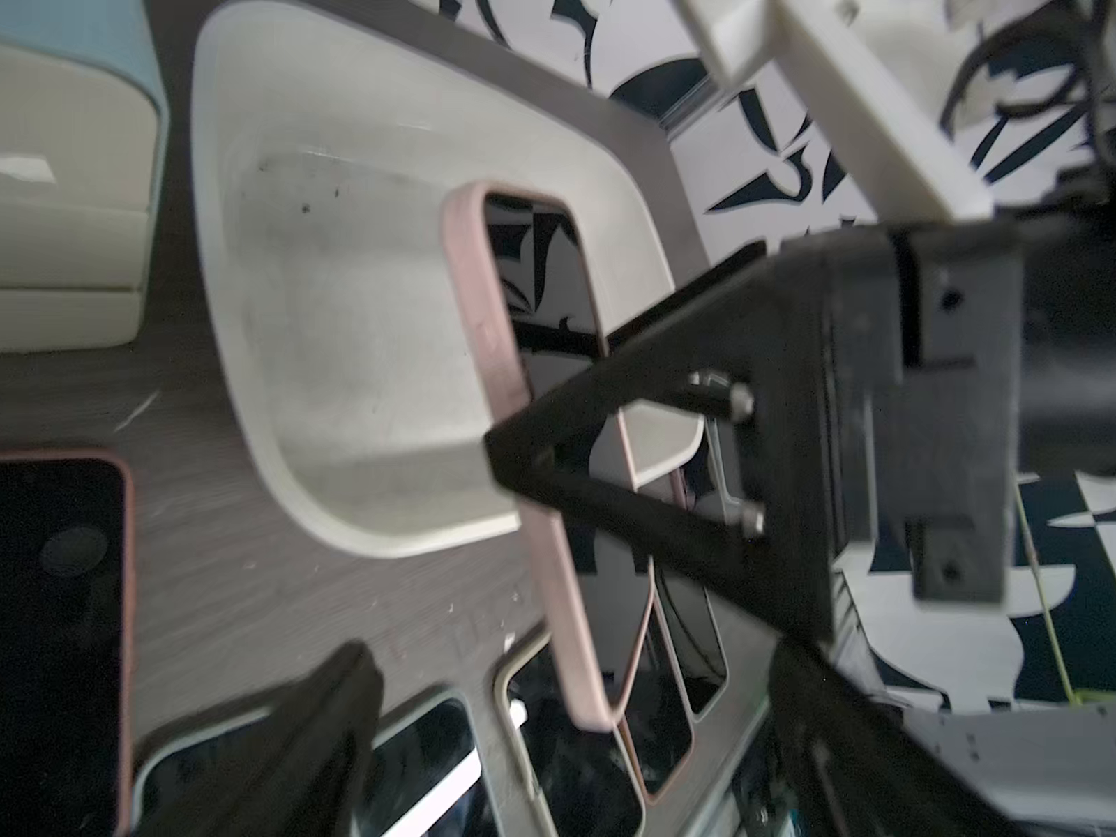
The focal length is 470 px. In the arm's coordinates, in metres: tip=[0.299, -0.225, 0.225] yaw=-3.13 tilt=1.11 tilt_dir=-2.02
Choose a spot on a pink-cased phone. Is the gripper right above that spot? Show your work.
Pink-cased phone: pixel (597, 713)
Spot straight below the gripper: (287, 660)
Offset right in the image ~ 0.038 m
Offset up in the image ~ -0.011 m
Image right, in the arm's axes = (cos(yaw), sin(yaw)) = (cos(-3.13), sin(-3.13)) = (-1.000, -0.012)
Image up, in the arm's axes = (-sin(yaw), cos(yaw)) = (0.012, -1.000)
Move = offset right * image right + offset up * image up = 0.038 * (-1.000, -0.012) + (-0.011) * (0.012, -1.000) = (-0.038, 0.011) m
New position = tip + move = (0.299, -0.225) + (-0.038, 0.011) = (0.261, -0.214) m
Length of the move = sqrt((-0.038)**2 + 0.011**2) = 0.040 m
Lined up (within 0.02 m)? 0.040 >= 0.02, so no
